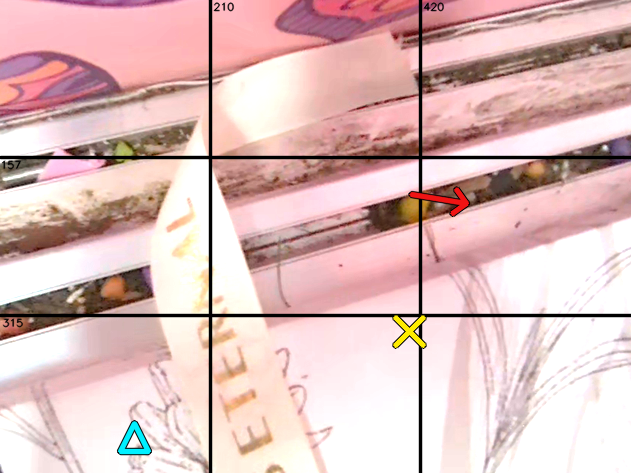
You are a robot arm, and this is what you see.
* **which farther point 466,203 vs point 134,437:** Point 466,203
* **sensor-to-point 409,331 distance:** 14.5 cm
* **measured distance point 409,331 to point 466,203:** 5.3 cm
